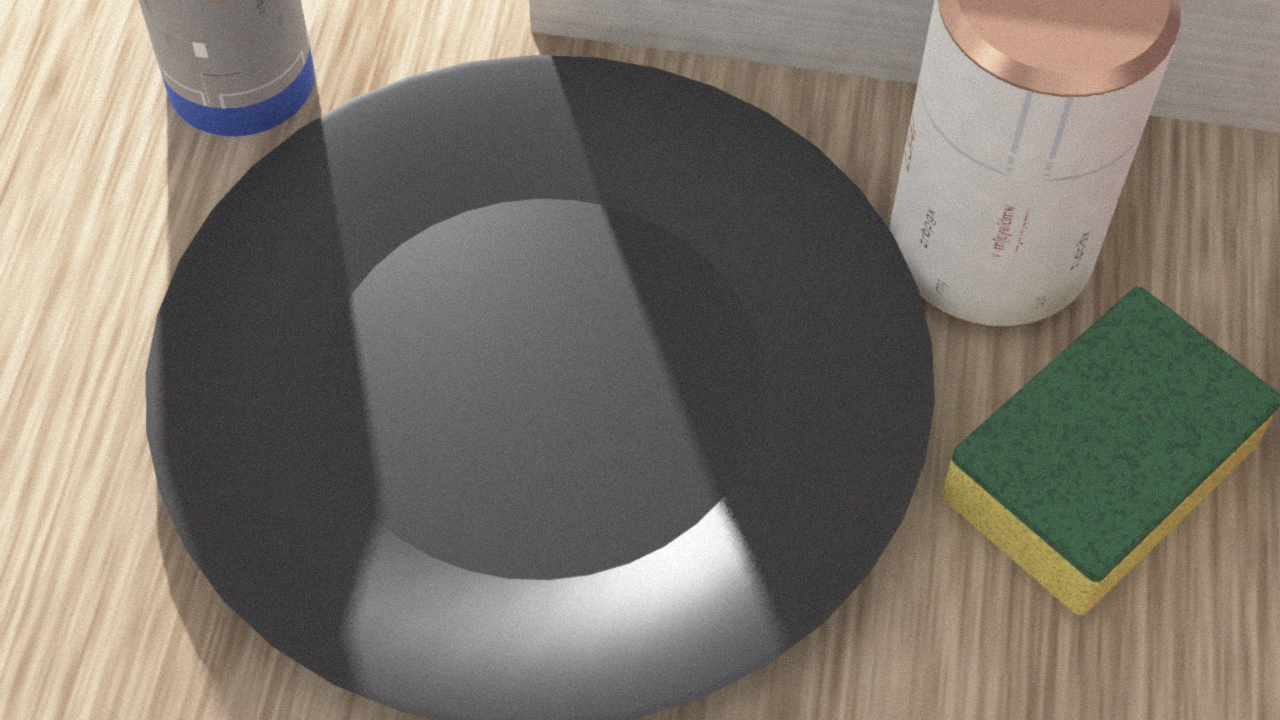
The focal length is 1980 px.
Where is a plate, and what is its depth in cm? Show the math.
Location: (539, 391)
Edges: (146, 387), (933, 387)
Span in the image = 933 − 146 = 787 px
Real span ≈ 23.5 cm
Distance = focal length × real span ÷ span in the image = 1980 × 23.5 ÷ 787 = 59.1 cm
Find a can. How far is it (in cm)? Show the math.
Location: (1023, 148)
Edges: (909, 129), (1127, 172)
Span in the image = √((1127 − 909)² + (172 − 129)²) = 222 px
Real span ≈ 6.3 cm
Distance = focal length × real span ÷ span in the image = 1980 × 6.3 ÷ 222 = 56.2 cm
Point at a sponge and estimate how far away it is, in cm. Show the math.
Location: (1108, 448)
Edges: (1001, 549), (1213, 342)
Span in the image = √((1213 − 1001)² + (549 − 342)²) = 296 px
Real span ≈ 8.9 cm
Distance = focal length × real span ÷ span in the image = 1980 × 8.9 ÷ 296 = 59.5 cm
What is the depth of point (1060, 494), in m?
0.56
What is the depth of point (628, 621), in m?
0.56
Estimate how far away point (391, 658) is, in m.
0.55
